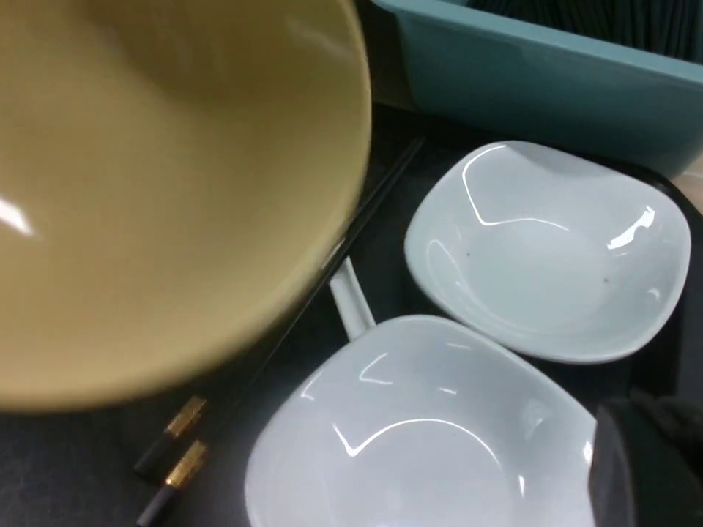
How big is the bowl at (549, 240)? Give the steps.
Physical span ≈ 13.5 cm
Opposite edges: (421, 204), (676, 304)
Span in pixels = √((676 − 421)² + (304 − 204)²) = 274 px
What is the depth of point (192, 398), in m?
0.307
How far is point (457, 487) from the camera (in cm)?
28.4
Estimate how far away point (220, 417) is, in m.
0.304
